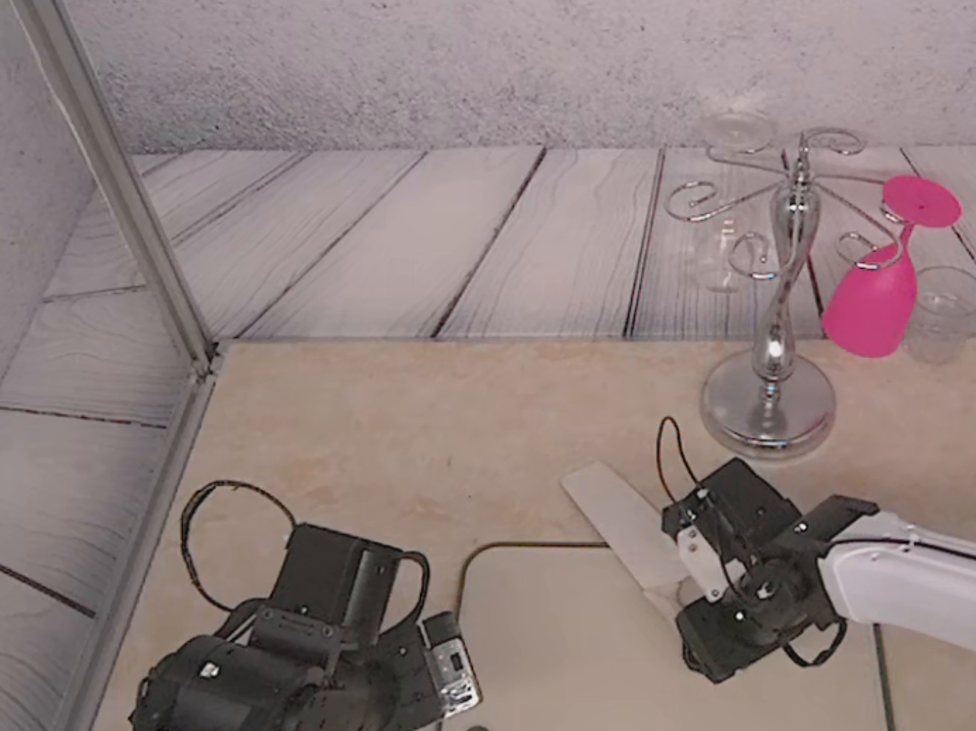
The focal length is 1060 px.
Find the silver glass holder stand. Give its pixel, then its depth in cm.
(811, 199), 96.1 cm
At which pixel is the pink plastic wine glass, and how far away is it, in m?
(869, 310), 1.050 m
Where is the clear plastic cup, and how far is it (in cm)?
(948, 297), 122.1 cm
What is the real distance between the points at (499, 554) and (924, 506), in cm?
44.0
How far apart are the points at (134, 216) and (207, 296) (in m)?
0.14
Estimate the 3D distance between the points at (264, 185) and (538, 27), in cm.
34.7
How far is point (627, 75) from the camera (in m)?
1.02
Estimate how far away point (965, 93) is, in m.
1.04
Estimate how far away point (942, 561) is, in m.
0.63
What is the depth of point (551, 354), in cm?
124.0
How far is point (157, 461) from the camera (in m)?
1.19
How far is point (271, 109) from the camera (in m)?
1.05
